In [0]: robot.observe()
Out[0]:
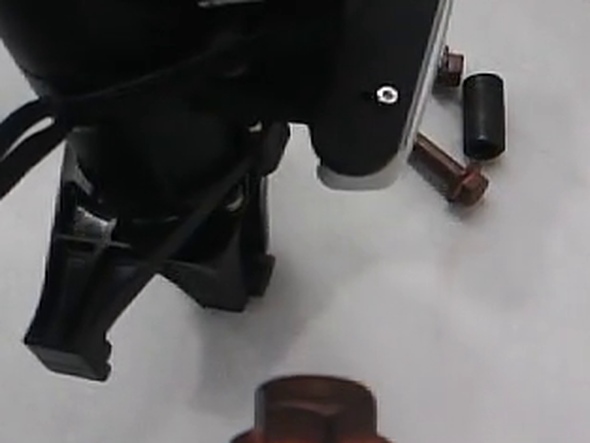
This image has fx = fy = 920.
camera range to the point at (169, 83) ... 21.3 cm
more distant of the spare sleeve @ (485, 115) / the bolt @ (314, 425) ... the spare sleeve
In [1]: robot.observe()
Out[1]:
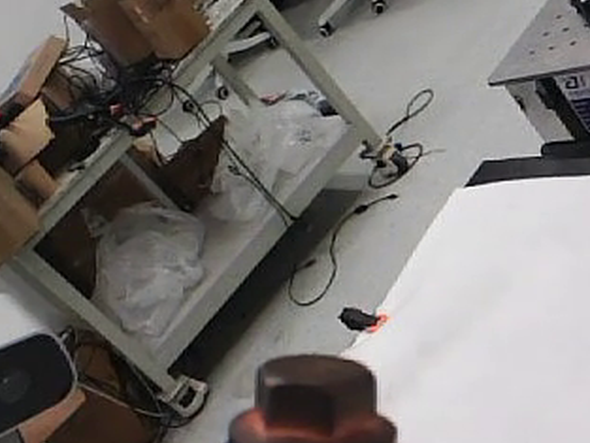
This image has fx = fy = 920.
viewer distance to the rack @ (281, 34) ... 261.9 cm
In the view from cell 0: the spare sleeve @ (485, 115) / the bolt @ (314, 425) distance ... 30.6 cm
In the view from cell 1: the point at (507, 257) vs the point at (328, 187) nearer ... the point at (507, 257)
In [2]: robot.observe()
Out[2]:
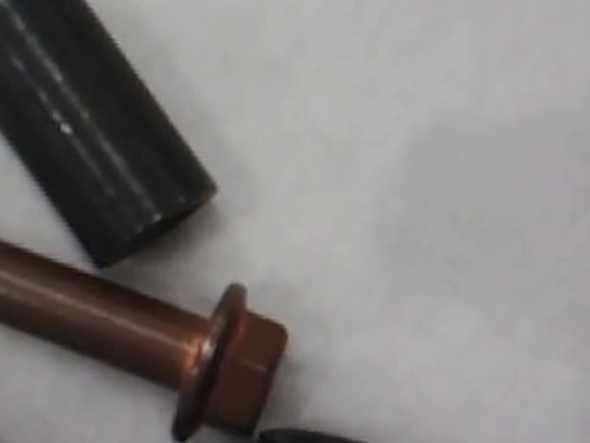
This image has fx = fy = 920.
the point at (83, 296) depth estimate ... 10.9 cm
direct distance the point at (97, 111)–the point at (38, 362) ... 3.6 cm
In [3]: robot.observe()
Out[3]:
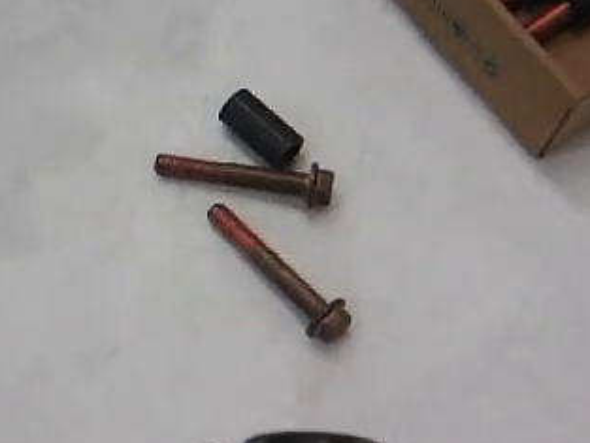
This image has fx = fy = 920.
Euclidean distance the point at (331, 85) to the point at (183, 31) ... 6.9 cm
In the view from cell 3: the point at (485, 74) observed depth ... 39.1 cm
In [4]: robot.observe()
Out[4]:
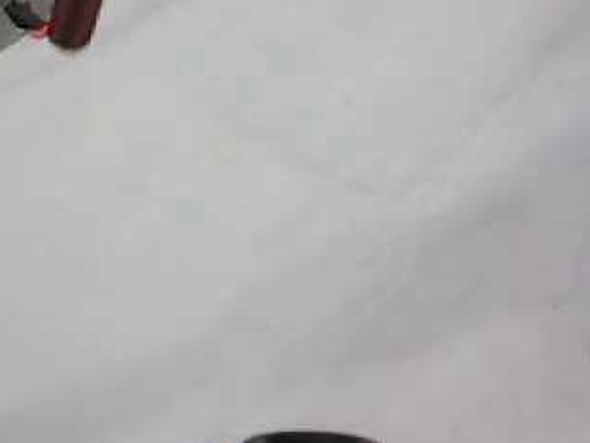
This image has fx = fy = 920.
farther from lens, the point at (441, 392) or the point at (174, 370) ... the point at (174, 370)
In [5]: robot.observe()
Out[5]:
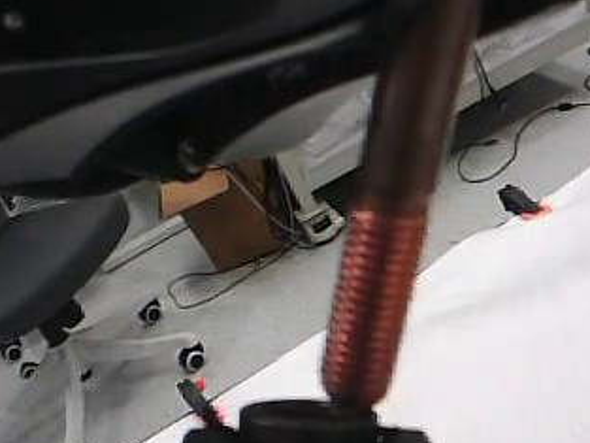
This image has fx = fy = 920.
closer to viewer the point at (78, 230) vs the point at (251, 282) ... the point at (78, 230)
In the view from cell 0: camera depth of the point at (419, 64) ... 22.4 cm
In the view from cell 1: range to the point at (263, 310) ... 268.0 cm
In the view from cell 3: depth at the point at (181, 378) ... 35.0 cm
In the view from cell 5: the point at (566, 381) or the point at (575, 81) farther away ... the point at (575, 81)
